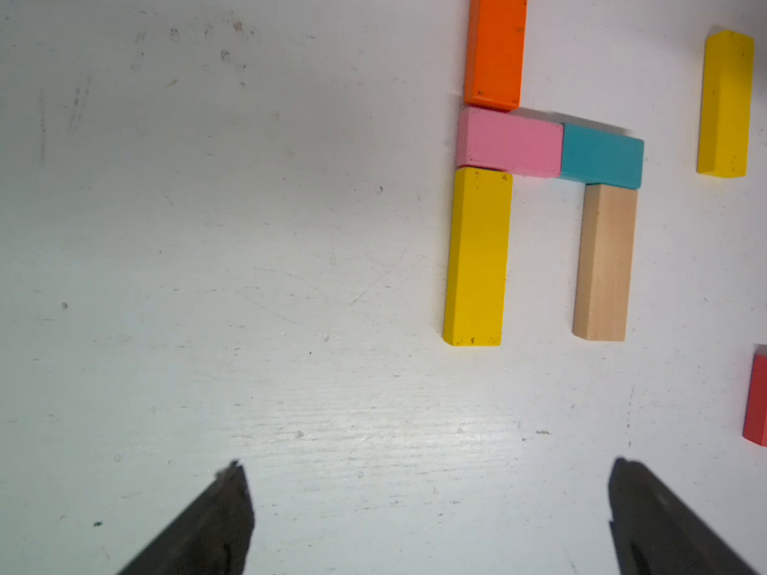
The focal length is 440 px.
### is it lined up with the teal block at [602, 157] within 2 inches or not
No.

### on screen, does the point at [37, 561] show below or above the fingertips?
Below.

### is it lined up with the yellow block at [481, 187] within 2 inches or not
Yes.

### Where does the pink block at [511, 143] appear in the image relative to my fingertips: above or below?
Above.

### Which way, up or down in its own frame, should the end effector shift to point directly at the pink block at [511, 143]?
Up.

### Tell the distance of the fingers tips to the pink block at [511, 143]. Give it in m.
Approximately 0.176 meters.

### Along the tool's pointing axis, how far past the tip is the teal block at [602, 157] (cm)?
Approximately 18.6 centimeters.

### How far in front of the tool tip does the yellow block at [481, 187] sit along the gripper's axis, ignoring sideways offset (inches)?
Approximately 6.1 inches.

